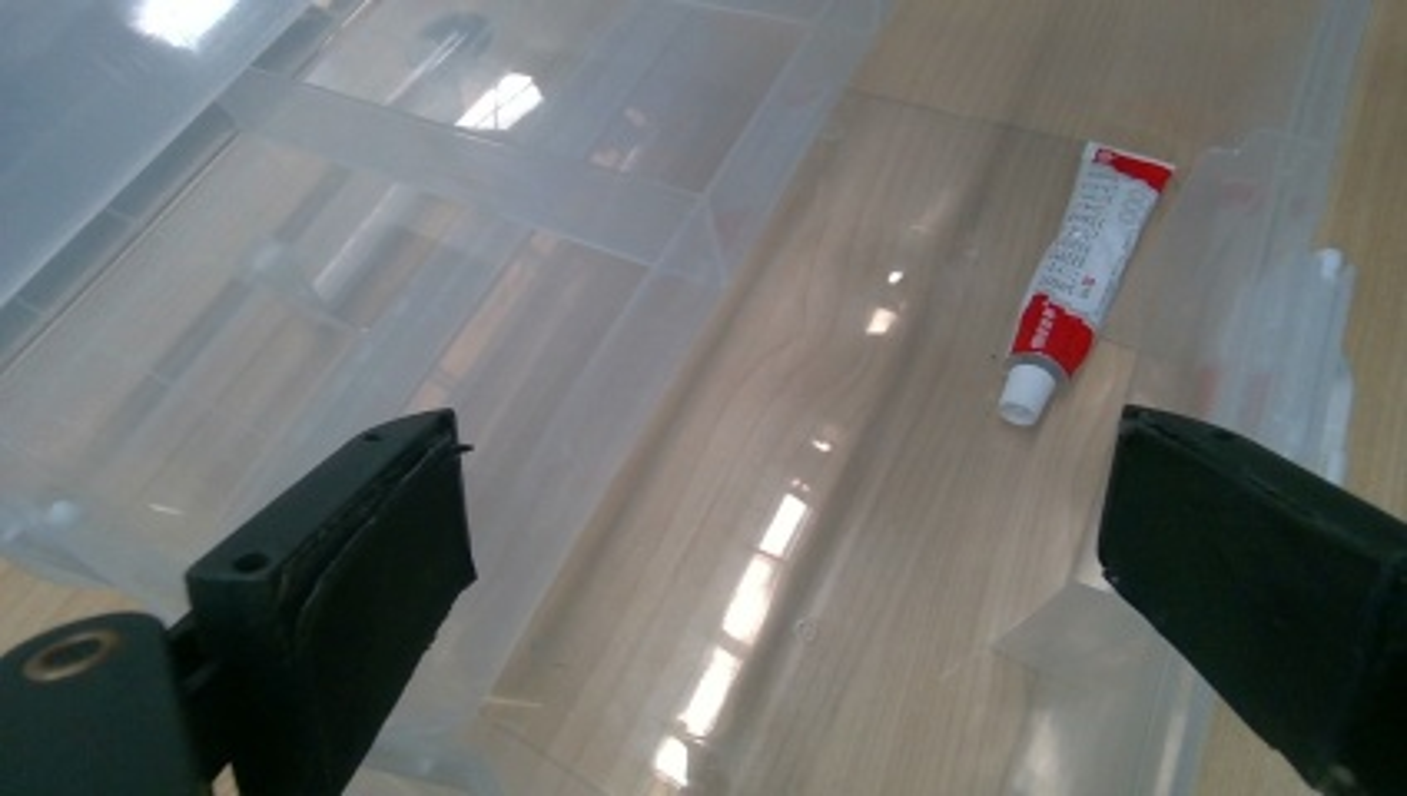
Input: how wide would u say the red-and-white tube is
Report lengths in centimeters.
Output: 2.6 cm
